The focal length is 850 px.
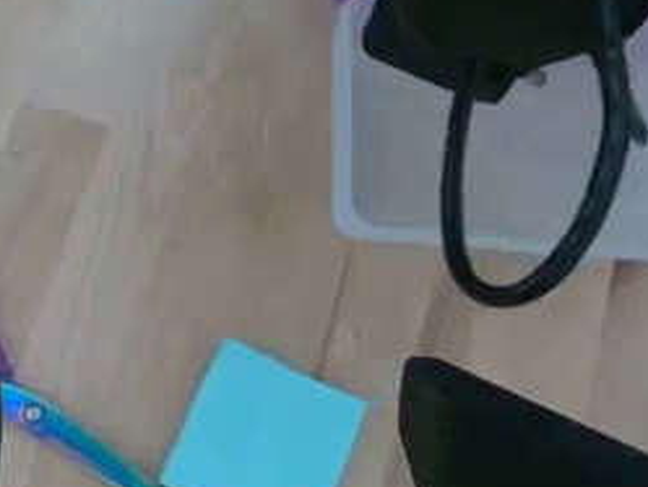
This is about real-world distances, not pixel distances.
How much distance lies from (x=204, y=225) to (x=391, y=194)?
103 millimetres

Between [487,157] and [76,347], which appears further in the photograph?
[487,157]

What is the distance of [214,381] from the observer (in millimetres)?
402

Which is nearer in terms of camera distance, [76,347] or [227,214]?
[76,347]

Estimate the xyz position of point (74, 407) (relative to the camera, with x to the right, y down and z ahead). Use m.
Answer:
(-0.119, 0.079, 0.389)

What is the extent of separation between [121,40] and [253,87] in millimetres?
77

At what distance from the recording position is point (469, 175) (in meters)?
0.49

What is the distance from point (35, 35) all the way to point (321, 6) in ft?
0.53

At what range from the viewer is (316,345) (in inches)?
17.14

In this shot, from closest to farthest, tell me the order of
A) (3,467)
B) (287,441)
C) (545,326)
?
(3,467), (287,441), (545,326)

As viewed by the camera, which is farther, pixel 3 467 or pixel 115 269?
pixel 115 269

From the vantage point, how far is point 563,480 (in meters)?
0.08

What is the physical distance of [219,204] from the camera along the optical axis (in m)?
0.44

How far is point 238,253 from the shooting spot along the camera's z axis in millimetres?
436

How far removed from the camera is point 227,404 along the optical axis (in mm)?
401

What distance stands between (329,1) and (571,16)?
0.27 metres

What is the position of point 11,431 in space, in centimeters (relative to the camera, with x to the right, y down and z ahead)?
(-14.6, 8.9, 37.6)

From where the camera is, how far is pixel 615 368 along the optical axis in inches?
19.01

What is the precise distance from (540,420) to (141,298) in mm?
340

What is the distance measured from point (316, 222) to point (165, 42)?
128mm

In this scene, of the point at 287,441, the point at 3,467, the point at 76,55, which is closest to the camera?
the point at 3,467

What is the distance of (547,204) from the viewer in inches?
19.48

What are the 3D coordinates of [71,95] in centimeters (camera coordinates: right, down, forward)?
(-13.3, -7.9, 43.1)
